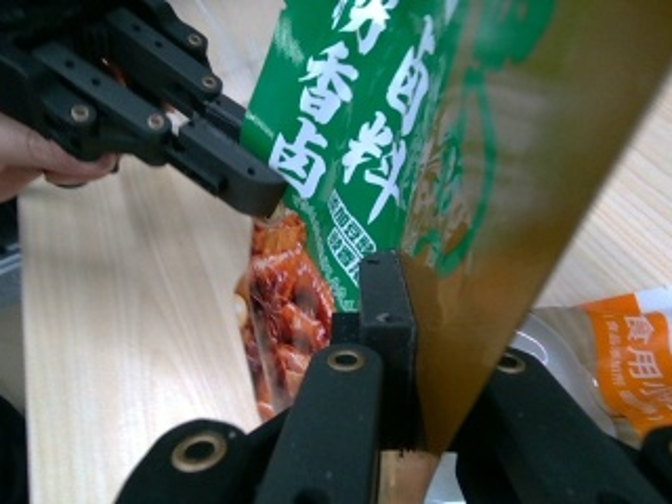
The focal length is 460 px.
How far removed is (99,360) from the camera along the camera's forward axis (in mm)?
247

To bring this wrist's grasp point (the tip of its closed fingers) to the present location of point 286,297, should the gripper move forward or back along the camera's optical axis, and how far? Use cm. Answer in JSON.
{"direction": "forward", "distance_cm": 5.6}

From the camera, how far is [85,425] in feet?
0.742

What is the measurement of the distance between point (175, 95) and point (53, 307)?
161 mm

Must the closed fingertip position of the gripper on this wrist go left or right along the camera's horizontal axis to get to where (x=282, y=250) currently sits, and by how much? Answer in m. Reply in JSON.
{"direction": "left", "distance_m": 0.033}

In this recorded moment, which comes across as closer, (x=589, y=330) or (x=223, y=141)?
(x=223, y=141)

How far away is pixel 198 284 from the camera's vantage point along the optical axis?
26.6 centimetres

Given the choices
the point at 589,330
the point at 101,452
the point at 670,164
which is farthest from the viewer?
the point at 670,164

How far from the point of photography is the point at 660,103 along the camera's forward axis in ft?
0.946

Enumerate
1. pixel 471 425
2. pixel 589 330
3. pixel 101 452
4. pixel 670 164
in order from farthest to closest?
pixel 670 164
pixel 101 452
pixel 589 330
pixel 471 425

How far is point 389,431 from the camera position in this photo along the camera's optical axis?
0.265 feet

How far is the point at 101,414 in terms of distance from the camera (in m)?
0.228

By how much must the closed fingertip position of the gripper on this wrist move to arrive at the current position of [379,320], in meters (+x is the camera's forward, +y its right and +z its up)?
(-0.033, -0.005, -0.005)

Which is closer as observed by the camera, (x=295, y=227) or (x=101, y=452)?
(x=295, y=227)

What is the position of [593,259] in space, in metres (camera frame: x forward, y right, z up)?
(0.231, 0.133, -0.004)

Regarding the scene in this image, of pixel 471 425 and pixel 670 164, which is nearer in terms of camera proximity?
pixel 471 425

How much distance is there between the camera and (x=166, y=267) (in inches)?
10.93

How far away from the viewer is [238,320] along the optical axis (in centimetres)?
24.7

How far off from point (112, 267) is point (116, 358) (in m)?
0.064

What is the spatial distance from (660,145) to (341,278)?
23.8 cm

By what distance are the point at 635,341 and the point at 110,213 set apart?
0.313 metres

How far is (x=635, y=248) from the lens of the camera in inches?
9.04

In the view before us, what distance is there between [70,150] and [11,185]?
0.269 ft

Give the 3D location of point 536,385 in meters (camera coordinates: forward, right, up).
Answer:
(0.064, 0.028, -0.019)

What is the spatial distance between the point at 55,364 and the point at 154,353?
0.186 ft

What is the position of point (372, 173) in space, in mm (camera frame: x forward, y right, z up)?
(143, 12, 25)

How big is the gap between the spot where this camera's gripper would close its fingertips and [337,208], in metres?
0.047
